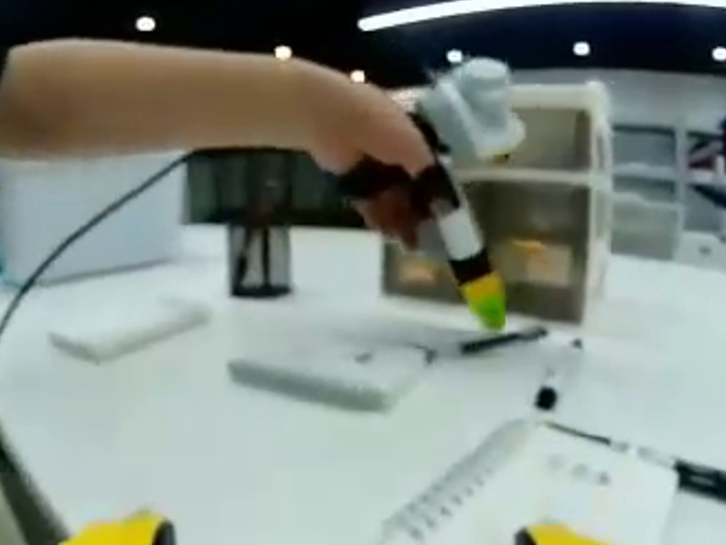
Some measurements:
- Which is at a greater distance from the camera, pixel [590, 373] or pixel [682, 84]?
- It's pixel [682, 84].
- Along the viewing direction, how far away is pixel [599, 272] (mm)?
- It's 463 millimeters away.
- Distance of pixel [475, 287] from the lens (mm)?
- 314 millimeters, roughly.
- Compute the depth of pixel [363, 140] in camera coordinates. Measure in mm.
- Its depth is about 306 millimeters.
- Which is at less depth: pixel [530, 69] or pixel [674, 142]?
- It looks like pixel [674, 142] is nearer.
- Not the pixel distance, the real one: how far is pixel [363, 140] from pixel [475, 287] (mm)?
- It comes to 125 millimeters.
